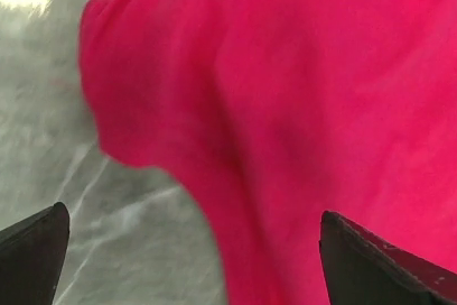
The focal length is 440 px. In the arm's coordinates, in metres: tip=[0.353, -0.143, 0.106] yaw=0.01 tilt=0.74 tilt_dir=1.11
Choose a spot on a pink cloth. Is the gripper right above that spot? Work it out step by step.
Pink cloth: pixel (354, 59)
Going straight down, the gripper lands at: (134, 162)
Error right in the picture ≈ 0.121 m
Error up in the picture ≈ 0.054 m
Picture right, in the arm's axes = (cos(yaw), sin(yaw)) = (cos(0.01), sin(0.01)) = (1.000, 0.010)
Picture up, in the arm's axes = (-sin(yaw), cos(yaw)) = (-0.010, 1.000)
Move = error right × picture right + error up × picture up = 0.121 × (1.000, 0.010) + 0.054 × (-0.010, 1.000) = (0.120, 0.055) m
Goal = tip + move = (0.353, -0.143) + (0.120, 0.055) = (0.473, -0.088) m
Distance to move = √(0.120² + 0.055²) = 0.132 m
Lined up (within 0.02 m)? 0.132 ≥ 0.02, so no
